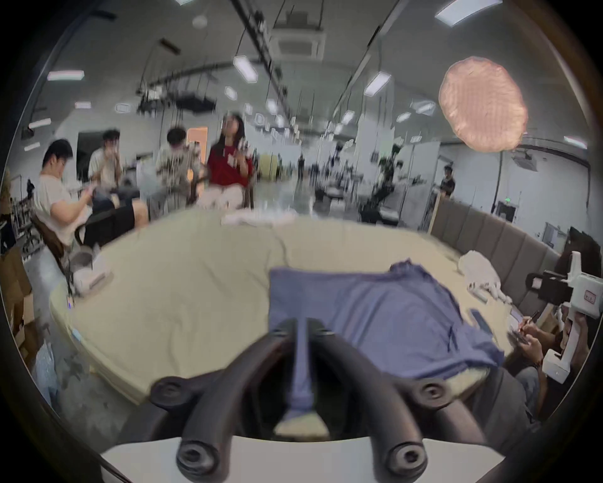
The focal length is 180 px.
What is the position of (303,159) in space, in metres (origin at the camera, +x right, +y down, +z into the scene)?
(0.072, -3.528, 7.165)

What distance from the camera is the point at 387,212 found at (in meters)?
2.78

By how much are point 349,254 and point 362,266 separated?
103 mm

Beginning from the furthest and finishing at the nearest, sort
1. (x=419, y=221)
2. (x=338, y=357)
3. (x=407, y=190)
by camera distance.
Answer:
(x=407, y=190), (x=419, y=221), (x=338, y=357)

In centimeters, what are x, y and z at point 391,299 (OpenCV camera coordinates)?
(27.9, 17.8, 49.1)

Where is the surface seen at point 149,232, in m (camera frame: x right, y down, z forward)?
(-0.773, -0.047, 0.691)

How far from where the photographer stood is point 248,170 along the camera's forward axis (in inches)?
56.69

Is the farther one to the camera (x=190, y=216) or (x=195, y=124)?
(x=195, y=124)

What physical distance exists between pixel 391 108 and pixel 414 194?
441.7 centimetres

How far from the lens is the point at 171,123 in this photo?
4.91 metres

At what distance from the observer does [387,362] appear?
292 millimetres

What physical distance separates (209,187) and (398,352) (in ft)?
5.57

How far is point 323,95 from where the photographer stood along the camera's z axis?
5.85 meters

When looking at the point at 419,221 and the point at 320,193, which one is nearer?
the point at 419,221

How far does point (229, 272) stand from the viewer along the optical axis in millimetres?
515

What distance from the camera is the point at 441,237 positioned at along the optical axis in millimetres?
1121

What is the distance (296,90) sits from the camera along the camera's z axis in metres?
5.83

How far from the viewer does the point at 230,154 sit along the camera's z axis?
1317mm

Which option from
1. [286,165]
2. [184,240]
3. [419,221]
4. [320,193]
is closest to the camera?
[184,240]

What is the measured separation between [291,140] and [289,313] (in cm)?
789.0

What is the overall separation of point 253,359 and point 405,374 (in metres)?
0.37

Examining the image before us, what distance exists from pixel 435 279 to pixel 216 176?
1716mm

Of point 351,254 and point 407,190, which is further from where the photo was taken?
point 407,190
